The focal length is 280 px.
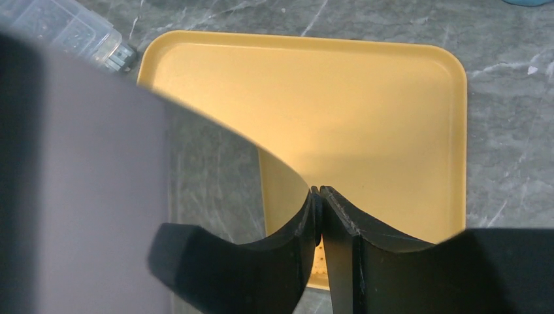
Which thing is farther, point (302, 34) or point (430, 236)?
point (302, 34)

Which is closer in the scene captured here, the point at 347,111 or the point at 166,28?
the point at 347,111

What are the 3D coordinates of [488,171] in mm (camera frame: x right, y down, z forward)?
(179, 13, 244)

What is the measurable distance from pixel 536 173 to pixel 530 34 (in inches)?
5.16

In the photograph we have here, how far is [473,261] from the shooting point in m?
0.035

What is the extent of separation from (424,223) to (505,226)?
67 millimetres

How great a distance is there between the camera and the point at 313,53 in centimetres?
27.9

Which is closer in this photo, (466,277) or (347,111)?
(466,277)

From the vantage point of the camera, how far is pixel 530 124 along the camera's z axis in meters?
0.248

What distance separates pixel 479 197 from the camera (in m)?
0.240

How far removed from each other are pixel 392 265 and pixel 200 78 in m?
0.272

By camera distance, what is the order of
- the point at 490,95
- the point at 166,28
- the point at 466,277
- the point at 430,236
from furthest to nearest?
the point at 166,28 > the point at 490,95 > the point at 430,236 > the point at 466,277

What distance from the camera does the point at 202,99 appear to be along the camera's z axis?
281 mm

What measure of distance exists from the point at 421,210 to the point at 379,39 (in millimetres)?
167

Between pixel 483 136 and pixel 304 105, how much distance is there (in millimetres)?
162

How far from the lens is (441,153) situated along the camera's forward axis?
0.813 feet

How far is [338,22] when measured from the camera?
0.286m

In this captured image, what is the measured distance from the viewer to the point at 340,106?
0.265 metres

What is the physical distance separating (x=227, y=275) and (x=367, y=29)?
29.1 cm

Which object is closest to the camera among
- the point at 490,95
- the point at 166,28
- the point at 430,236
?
the point at 430,236

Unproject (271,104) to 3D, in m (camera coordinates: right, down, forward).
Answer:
(-0.010, -0.049, 0.272)

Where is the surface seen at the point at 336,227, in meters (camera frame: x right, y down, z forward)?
(0.018, 0.024, 0.094)

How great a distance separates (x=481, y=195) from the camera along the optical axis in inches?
9.46
